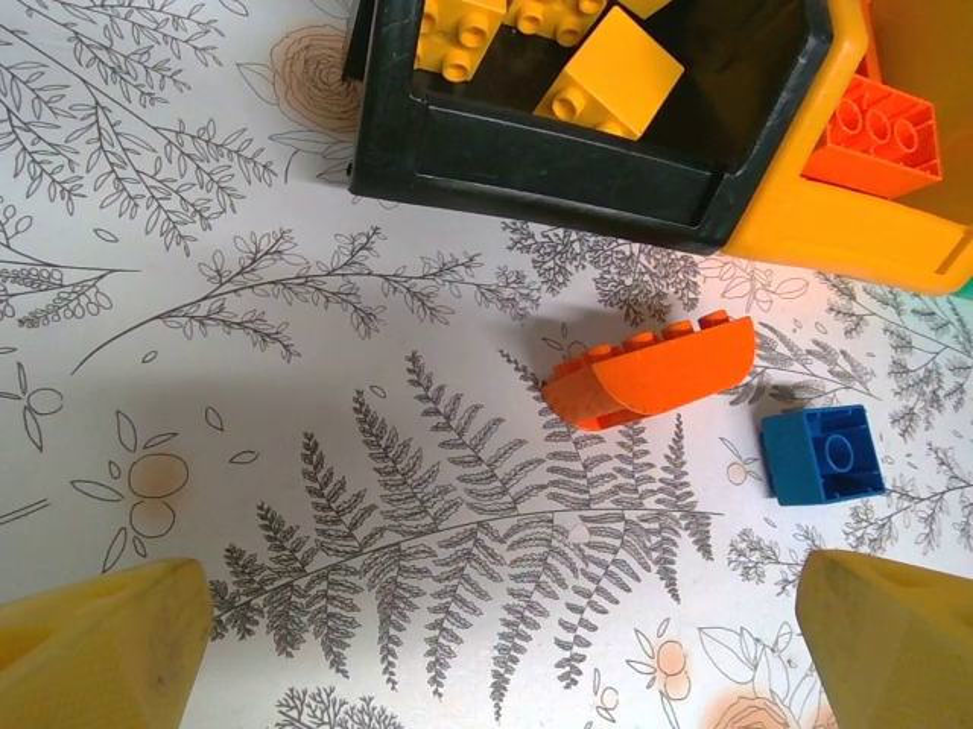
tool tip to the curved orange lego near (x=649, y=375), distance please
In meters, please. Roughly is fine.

The gap is 0.09 meters.

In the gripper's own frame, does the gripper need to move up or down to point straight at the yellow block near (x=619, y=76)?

Shift up.

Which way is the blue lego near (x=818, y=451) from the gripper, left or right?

Right!

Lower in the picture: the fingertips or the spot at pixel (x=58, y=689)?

In the picture, the spot at pixel (x=58, y=689) appears lower than the fingertips.

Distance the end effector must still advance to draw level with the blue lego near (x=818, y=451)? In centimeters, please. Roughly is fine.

10 centimeters.

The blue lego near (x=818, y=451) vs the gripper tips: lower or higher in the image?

In the image, the blue lego near (x=818, y=451) appears higher than the gripper tips.

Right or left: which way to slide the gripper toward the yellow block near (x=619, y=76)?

It's right for the yellow block near (x=619, y=76).

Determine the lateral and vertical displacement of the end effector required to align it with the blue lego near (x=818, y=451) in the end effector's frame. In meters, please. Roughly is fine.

Move the gripper 0.11 meters to the right and 0.04 meters down.

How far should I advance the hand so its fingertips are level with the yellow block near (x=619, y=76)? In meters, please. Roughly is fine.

Estimated 0.14 meters.

